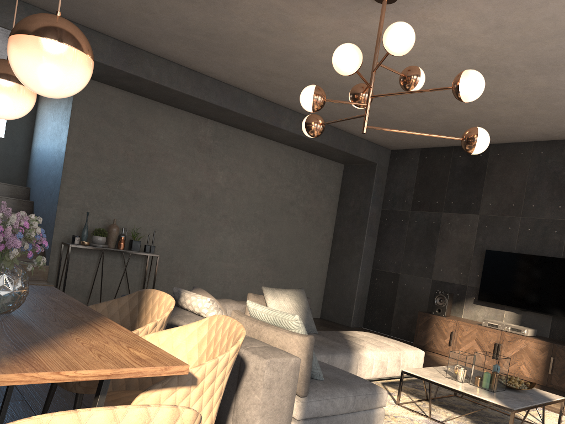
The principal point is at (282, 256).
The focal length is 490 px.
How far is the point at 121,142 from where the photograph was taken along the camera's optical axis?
6.05 meters

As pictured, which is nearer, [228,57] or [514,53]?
[514,53]

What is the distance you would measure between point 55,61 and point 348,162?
23.7 ft

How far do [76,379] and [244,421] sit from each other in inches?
58.2

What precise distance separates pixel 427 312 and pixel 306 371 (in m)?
4.67

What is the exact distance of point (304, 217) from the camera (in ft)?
26.8

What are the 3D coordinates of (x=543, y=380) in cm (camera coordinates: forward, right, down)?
(559, 299, 142)

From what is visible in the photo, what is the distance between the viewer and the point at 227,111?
20.5 ft

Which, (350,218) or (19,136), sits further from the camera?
(350,218)

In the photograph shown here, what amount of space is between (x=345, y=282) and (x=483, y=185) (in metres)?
2.67

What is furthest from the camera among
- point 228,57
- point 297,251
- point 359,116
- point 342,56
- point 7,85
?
point 297,251

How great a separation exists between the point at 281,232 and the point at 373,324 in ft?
7.13

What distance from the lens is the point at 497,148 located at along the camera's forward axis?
6830 millimetres

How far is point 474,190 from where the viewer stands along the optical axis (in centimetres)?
703

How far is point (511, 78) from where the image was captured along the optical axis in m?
4.58

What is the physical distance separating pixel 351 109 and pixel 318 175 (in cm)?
204

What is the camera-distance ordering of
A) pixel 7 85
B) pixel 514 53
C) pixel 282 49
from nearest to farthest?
pixel 7 85 < pixel 514 53 < pixel 282 49

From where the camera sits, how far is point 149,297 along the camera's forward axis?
8.57 ft

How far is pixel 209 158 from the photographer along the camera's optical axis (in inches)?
271

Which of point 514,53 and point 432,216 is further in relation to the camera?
point 432,216

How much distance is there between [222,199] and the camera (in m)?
7.08

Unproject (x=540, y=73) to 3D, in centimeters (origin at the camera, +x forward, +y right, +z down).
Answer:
(436, 231, -164)

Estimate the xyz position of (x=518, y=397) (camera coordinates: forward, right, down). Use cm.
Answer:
(368, 178, 106)
